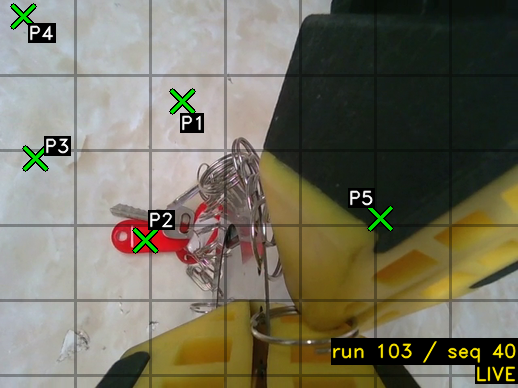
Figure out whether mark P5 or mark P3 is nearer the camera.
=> mark P5
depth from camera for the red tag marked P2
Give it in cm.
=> 19.8
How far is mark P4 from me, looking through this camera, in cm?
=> 20.1
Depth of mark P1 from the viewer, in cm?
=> 24.0
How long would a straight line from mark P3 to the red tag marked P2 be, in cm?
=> 8.0
